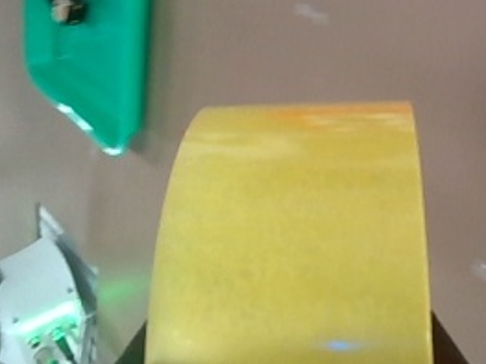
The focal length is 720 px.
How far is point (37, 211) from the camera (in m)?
1.099
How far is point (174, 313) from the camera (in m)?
0.127
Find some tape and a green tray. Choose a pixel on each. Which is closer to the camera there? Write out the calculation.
Tape: pixel (292, 355), depth ≈ 12.3 cm
Green tray: pixel (85, 67), depth ≈ 87.1 cm
Comparison: 12.3 < 87.1
Closer: tape
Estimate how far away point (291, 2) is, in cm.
58.8
